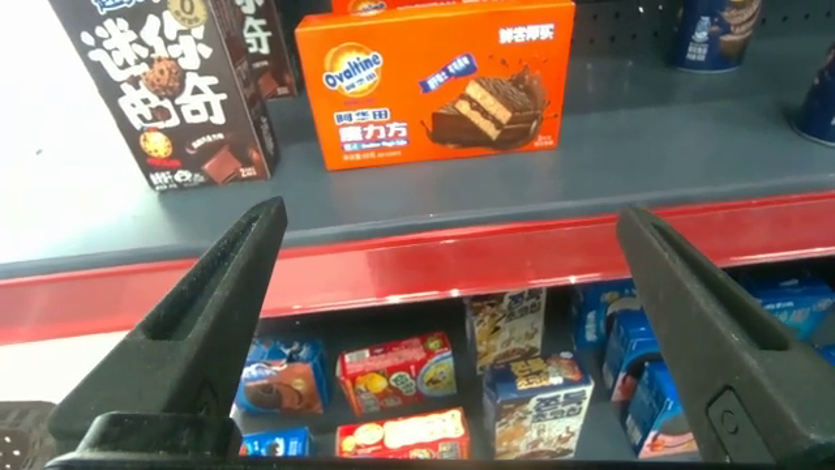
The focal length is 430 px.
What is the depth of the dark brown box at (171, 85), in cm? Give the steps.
Actual size ≈ 9.6 cm
Opposite edges: (105, 102), (251, 66)
Size in the image = √((251 - 105)² + (102 - 66)²) = 150 px
Depth = focal length × actual size / size in the image = 430 × 9.6 / 150 = 27.5 cm
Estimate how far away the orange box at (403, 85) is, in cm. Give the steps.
Actual size ≈ 17.4 cm
Opposite edges: (308, 94), (565, 72)
Size in the image = √((565 - 308)² + (94 - 72)²) = 258 px
Depth = focal length × actual size / size in the image = 430 × 17.4 / 258 = 29.0 cm
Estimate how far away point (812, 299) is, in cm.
57.4
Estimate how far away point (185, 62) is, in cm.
26.2
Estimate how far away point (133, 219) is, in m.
0.295
